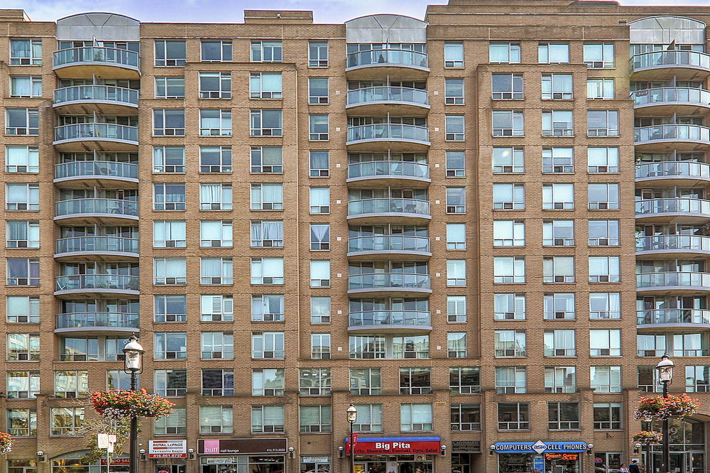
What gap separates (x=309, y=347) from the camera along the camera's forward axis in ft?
182

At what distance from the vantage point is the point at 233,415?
5382 centimetres

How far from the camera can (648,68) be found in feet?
186

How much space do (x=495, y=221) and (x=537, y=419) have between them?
1285 centimetres

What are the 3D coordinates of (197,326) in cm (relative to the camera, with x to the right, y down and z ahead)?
(-996, 565, 5462)

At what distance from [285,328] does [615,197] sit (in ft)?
76.1

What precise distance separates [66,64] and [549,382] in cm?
3711

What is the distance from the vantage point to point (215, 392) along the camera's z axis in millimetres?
54201

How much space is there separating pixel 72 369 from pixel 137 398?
27.2 meters

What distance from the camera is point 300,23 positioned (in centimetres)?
5871

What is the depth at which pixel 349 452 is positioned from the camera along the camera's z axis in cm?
5185

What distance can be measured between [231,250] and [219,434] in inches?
450

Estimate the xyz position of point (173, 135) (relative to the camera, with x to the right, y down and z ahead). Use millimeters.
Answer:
(-11681, -6531, 55370)

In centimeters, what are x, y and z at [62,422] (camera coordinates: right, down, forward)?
(-1797, 1140, 5361)

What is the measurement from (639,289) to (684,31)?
18.2 meters

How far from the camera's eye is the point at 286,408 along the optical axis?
53.9 m

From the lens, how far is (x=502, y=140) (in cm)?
5610

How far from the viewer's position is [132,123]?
190 ft
